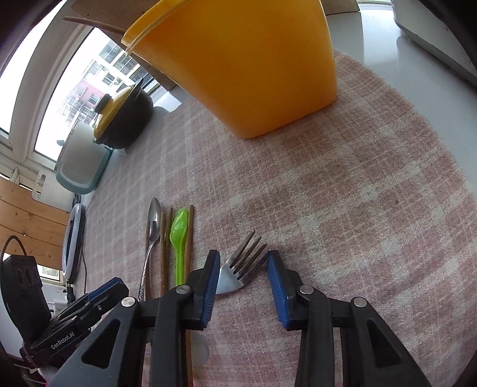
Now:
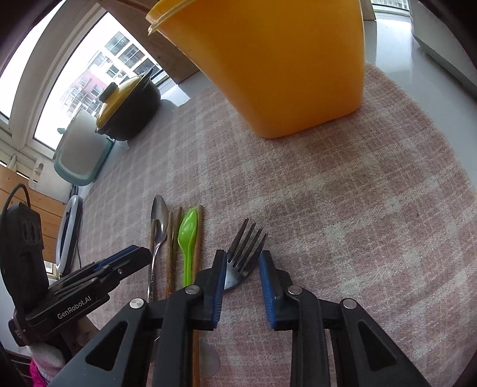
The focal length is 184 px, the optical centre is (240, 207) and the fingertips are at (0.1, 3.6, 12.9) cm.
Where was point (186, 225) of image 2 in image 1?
[177, 224]
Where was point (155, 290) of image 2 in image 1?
[151, 287]
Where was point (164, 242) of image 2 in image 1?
[158, 241]
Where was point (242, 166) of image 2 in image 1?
[224, 166]
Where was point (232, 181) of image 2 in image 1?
[216, 181]
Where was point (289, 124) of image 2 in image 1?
[264, 124]
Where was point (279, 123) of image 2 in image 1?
[254, 124]
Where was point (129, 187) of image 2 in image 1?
[127, 193]
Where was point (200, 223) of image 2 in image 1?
[190, 221]
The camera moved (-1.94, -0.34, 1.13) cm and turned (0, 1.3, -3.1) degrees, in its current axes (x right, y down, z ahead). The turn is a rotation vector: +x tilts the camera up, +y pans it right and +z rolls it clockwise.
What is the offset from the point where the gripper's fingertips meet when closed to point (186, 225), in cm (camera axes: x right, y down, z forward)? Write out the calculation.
Same point in image 1: (177, 224)
Lens distortion: too large to triangulate
Depth ≈ 16.0 cm
Right of the camera ≈ -4.8 cm
Down from the camera ≈ 1.7 cm
Offset = (right, down, depth) - fingertips = (-4.8, 1.7, 16.0) - (0.1, 3.6, 12.9) = (-4.9, -1.9, 3.1) cm
Is that point where the fingertips would close? no
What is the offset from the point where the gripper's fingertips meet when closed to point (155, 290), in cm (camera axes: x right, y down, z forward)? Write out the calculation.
Same point in image 1: (151, 287)
Lens distortion: too large to triangulate
Depth ≈ 16.2 cm
Right of the camera ≈ -8.8 cm
Down from the camera ≈ 8.7 cm
Offset = (right, down, depth) - fingertips = (-8.8, 8.7, 16.2) - (0.1, 3.6, 12.9) = (-8.9, 5.1, 3.3) cm
Is that point where the fingertips would close? no
